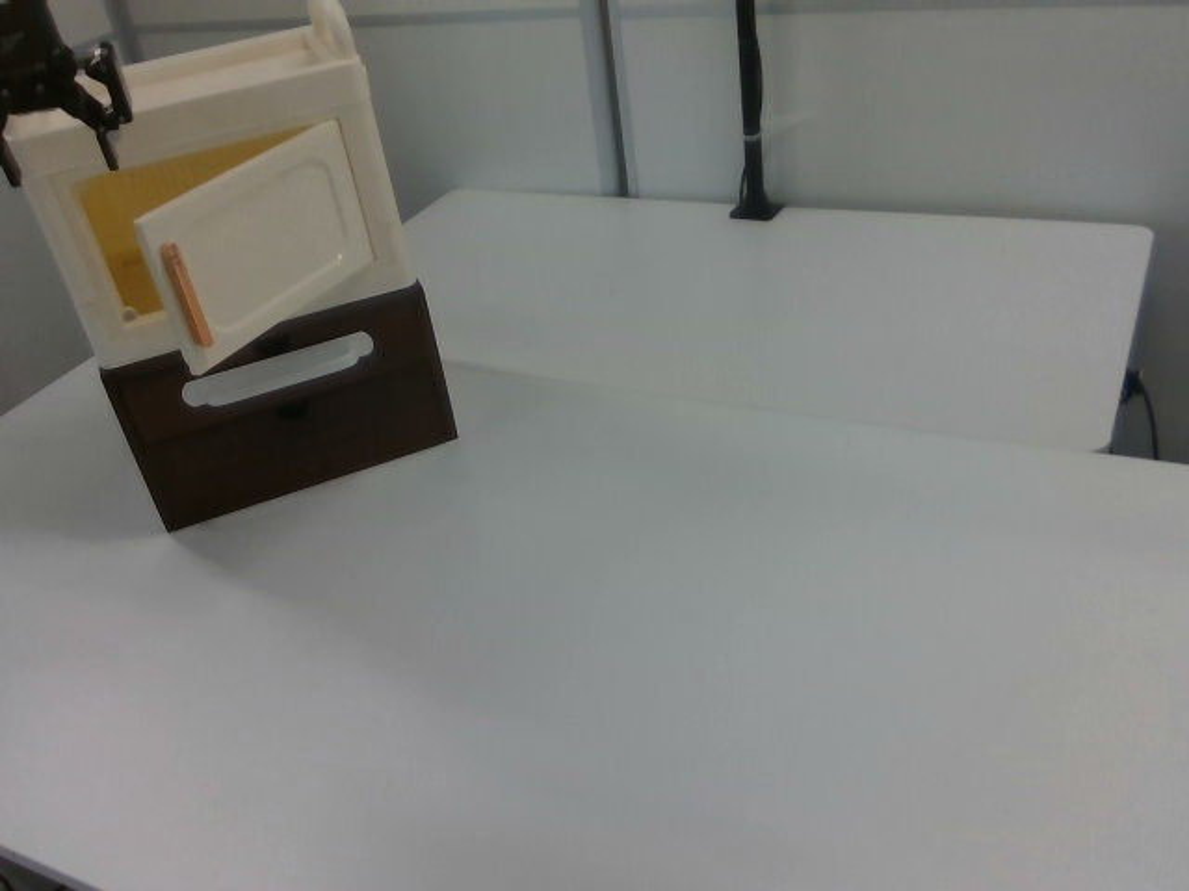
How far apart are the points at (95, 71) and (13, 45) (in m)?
0.072
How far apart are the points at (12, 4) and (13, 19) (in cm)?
1.3
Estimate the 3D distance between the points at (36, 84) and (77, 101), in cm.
4.1
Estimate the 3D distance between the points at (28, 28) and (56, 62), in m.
0.044
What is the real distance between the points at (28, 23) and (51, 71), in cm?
5.3
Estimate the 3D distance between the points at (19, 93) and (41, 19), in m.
0.073
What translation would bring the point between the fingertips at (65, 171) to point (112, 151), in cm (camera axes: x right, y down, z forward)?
4.3, -1.5, -0.9
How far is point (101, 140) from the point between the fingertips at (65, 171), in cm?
5.2
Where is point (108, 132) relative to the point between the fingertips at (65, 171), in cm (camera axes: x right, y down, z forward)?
4.9, -2.5, -2.9
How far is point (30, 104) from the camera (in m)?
0.894
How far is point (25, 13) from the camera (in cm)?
82.3
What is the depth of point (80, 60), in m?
0.885
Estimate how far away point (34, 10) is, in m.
0.829
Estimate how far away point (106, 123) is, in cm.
92.4
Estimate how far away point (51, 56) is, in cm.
87.0
